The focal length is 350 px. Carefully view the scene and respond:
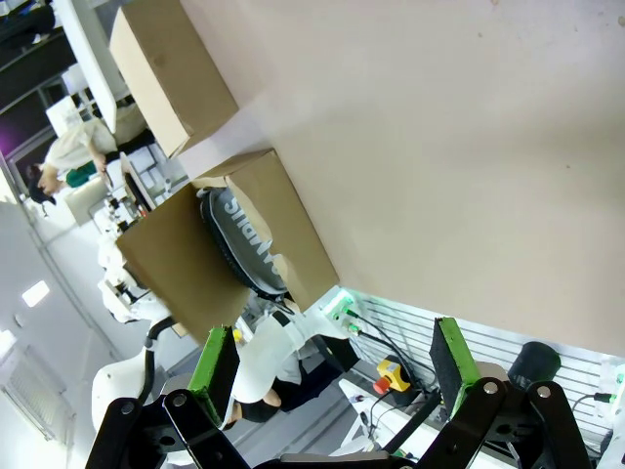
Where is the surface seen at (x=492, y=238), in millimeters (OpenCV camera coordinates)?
(155, -2, 281)

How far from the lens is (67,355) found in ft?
11.336

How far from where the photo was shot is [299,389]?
290.8 cm

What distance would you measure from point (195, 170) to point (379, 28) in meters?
0.708

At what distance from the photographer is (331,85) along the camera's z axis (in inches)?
12.60

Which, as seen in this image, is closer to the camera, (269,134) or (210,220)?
(269,134)

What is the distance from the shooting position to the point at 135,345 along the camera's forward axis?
5.387 m

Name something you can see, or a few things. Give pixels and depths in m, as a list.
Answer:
- pencil case (239, 239): 0.587 m

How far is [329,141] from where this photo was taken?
378 millimetres

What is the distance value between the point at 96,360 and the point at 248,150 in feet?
16.500

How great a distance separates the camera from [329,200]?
0.454 metres

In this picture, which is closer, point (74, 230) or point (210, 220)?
point (210, 220)

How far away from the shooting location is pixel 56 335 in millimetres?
3467

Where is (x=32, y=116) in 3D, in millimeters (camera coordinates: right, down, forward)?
(-4846, -2158, 4506)

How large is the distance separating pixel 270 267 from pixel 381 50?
41.3 centimetres

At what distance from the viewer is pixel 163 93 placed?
0.432 metres

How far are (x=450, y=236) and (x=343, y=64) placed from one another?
188 millimetres

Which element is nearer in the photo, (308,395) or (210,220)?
(210,220)
